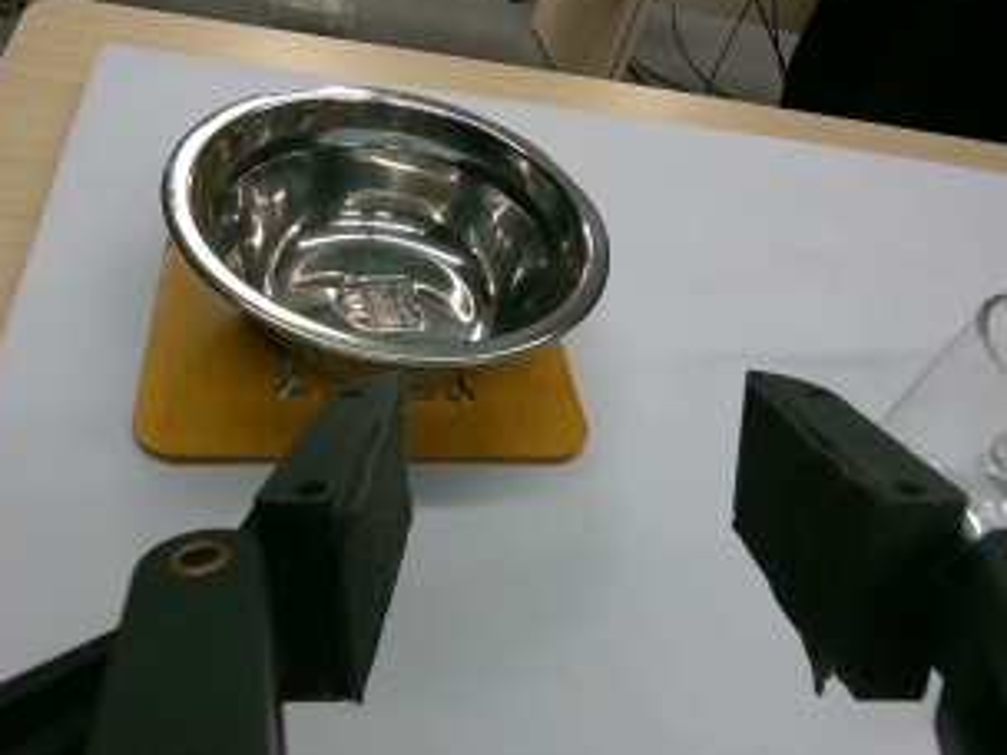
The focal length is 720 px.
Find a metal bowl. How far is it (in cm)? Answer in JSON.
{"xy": [385, 226], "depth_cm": 27.4}
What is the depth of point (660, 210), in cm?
36.1
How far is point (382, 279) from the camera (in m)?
0.264
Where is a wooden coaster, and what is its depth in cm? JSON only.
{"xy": [216, 415], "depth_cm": 21.3}
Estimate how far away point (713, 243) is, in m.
0.353
